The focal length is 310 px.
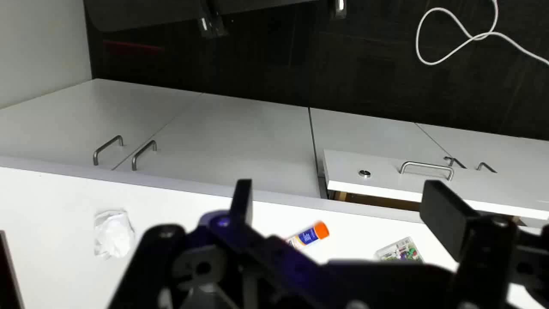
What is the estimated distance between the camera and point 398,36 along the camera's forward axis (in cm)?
117.3

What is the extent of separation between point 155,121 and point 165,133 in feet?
0.297

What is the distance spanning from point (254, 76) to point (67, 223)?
0.851 m

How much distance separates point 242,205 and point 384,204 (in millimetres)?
545

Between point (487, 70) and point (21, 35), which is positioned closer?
point (21, 35)

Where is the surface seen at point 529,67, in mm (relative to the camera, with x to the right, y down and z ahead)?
(962, -335, 1201)

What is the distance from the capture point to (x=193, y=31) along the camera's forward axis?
3.934 feet

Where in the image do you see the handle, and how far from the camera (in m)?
(426, 165), 0.669 m

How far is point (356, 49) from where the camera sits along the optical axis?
3.933ft

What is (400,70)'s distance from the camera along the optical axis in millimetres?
1222

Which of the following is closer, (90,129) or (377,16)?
(90,129)

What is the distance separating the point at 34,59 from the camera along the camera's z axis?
3.076 ft

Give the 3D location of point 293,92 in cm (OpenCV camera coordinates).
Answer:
(6.4, -25.4, 127.9)

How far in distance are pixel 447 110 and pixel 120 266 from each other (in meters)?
1.262

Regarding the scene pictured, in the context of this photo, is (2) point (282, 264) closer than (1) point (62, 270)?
Yes

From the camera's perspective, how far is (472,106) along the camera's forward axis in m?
1.269

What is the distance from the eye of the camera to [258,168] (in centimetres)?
70.2

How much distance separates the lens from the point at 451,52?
1189 mm
